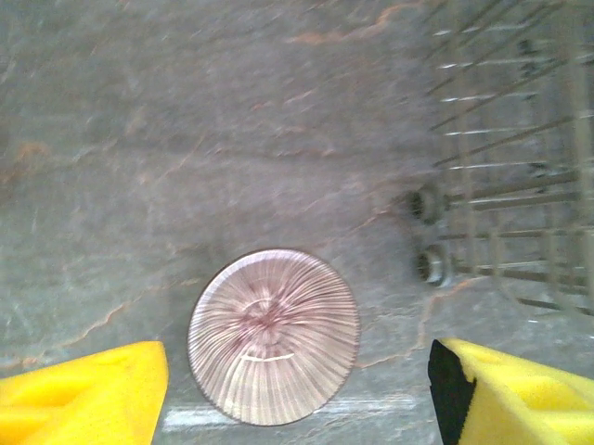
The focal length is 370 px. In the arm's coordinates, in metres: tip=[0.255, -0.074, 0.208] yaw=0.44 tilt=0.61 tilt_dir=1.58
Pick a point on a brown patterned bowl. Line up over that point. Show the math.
Brown patterned bowl: pixel (273, 337)
Where the gripper would land: (231, 294)
Offset right in the picture ≈ 0.033 m
Offset up in the picture ≈ -0.034 m
Picture right, in the arm's axes = (cos(yaw), sin(yaw)) = (cos(0.44), sin(0.44)) = (0.905, 0.426)
Picture up, in the arm's axes = (-sin(yaw), cos(yaw)) = (-0.426, 0.905)
Move = offset right · picture right + offset up · picture up = 0.033 · (0.905, 0.426) + (-0.034) · (-0.426, 0.905) = (0.044, -0.017) m
Target = tip + move = (0.255, -0.074) + (0.044, -0.017) = (0.299, -0.091) m
Length of the move = √(0.044² + (-0.017)²) = 0.047 m
Lined up before the move (within 0.02 m)? 0.047 ≥ 0.02, so no
